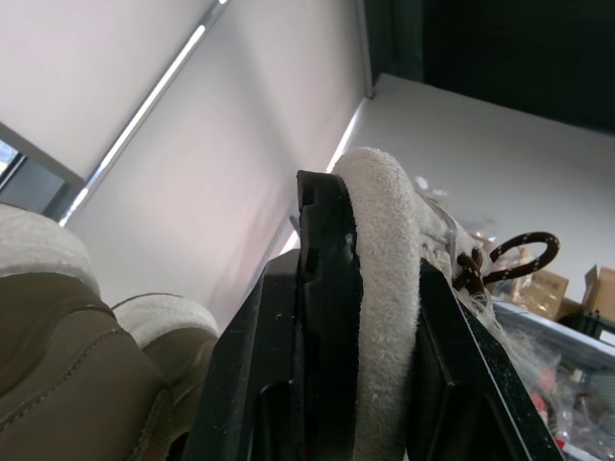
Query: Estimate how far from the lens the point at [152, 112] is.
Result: It's 109.6 cm away.
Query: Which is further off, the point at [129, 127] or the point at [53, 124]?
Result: The point at [129, 127] is further away.
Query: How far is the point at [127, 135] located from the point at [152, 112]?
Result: Looks like 10.5 cm.
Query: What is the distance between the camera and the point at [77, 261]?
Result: That's 13.6 cm.
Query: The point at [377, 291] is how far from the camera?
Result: The camera is 6.5 cm from the point at [377, 291].
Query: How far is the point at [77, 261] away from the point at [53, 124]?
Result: About 94.9 cm, straight-line.
